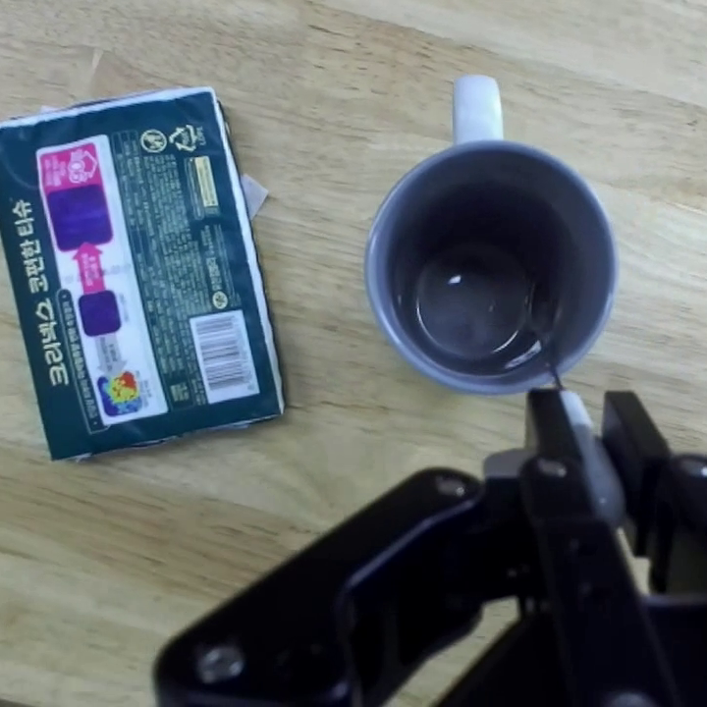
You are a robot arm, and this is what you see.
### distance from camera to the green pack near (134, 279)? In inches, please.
~13.0 inches.

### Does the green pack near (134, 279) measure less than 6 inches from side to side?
Yes.

